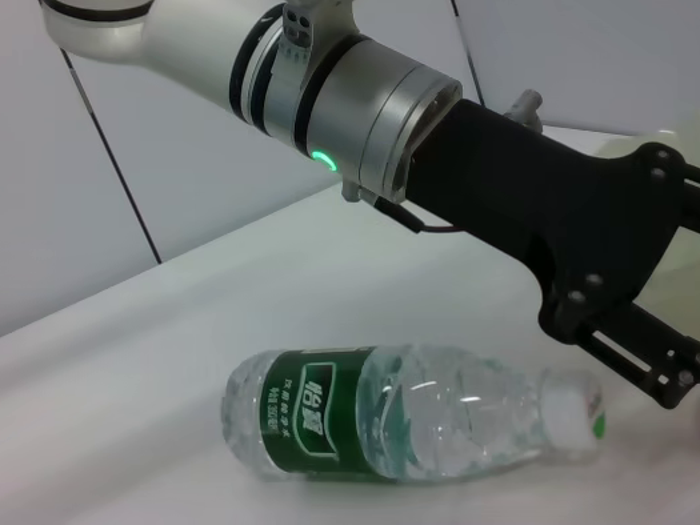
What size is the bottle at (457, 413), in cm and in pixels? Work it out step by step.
True size ≈ 17.9 cm
Edge pixels: (222, 413), (603, 413)
Size in the image = 603 - 222 = 381 px
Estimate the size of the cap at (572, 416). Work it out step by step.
True size ≈ 3.3 cm
Edge pixels: (572, 371), (572, 453)
Size in the image = 453 - 371 = 82 px
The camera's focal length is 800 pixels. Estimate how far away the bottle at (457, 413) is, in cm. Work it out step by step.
Depth = focal length × true size / size in the image = 800 × 17.9 / 381 = 37.6 cm
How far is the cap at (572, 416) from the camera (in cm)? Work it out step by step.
Depth = focal length × true size / size in the image = 800 × 3.3 / 82 = 32.2 cm
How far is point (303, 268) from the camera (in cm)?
67.7
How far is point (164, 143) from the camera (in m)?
0.821
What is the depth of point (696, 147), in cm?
52.0
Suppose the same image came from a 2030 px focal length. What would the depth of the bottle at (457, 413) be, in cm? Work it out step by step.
Depth = focal length × true size / size in the image = 2030 × 17.9 / 381 = 95.4 cm
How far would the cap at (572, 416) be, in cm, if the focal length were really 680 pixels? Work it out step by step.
Depth = focal length × true size / size in the image = 680 × 3.3 / 82 = 27.4 cm
